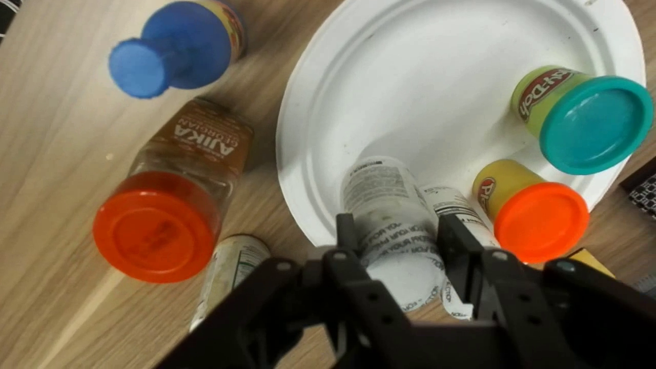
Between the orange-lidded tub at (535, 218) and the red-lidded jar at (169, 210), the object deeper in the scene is the orange-lidded tub.
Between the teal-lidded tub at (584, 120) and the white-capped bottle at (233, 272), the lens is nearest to the teal-lidded tub.
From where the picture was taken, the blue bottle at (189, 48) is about 13 cm away.
